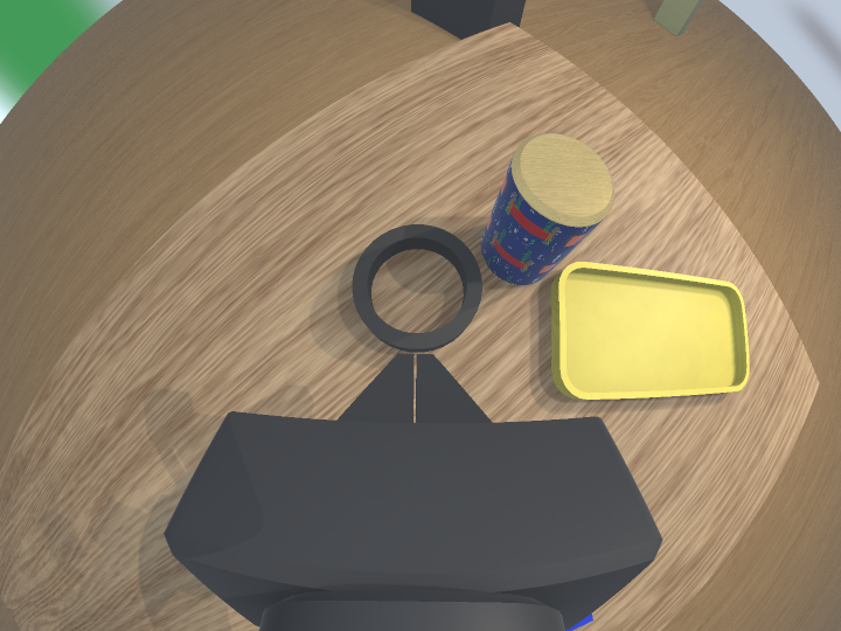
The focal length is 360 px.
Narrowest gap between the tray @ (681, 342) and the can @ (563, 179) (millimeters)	8
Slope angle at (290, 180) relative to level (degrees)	0
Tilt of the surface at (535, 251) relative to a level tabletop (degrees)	90
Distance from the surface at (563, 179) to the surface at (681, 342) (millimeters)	221
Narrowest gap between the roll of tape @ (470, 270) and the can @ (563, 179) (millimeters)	12
